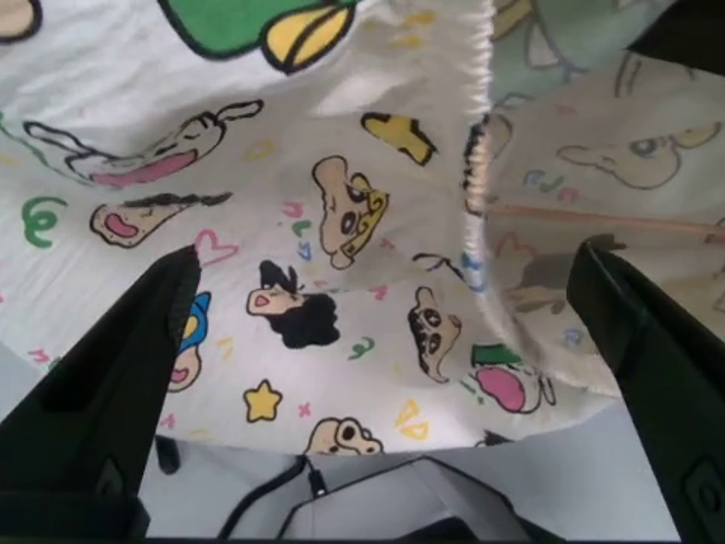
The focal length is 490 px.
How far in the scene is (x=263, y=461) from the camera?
3.396 feet

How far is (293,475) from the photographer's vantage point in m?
1.010

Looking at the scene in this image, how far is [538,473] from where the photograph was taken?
3.561 feet

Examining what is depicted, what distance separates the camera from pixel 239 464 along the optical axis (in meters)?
1.024

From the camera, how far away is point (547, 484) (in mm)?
1078

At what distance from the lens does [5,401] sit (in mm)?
1028

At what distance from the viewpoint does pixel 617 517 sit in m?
1.053

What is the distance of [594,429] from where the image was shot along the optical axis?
1144 mm
